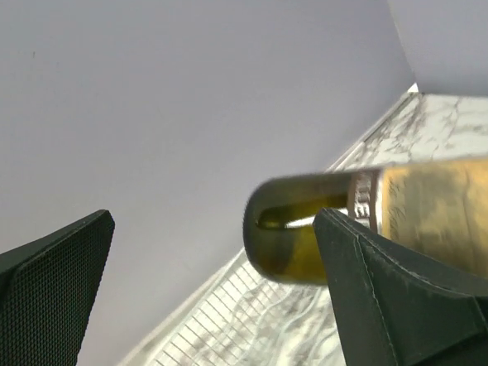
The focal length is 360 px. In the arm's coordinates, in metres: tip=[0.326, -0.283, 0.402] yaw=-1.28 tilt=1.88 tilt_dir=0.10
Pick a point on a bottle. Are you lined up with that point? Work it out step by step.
Bottle: pixel (482, 212)
Spot straight below the gripper: below the image
Offset right in the image ≈ 0.100 m
Offset up in the image ≈ 0.003 m
Image right, in the arm's axes = (cos(yaw), sin(yaw)) = (cos(-1.28), sin(-1.28)) = (0.287, -0.958)
Image up, in the arm's axes = (-sin(yaw), cos(yaw)) = (0.958, 0.287)
Move = offset right × image right + offset up × image up = 0.100 × (0.287, -0.958) + 0.003 × (0.958, 0.287) = (0.032, -0.095) m
Target = tip + move = (0.326, -0.283) + (0.032, -0.095) = (0.358, -0.378) m
Length of the move = √(0.032² + (-0.095)²) = 0.100 m
Lined up (within 0.02 m)? 0.100 ≥ 0.02, so no
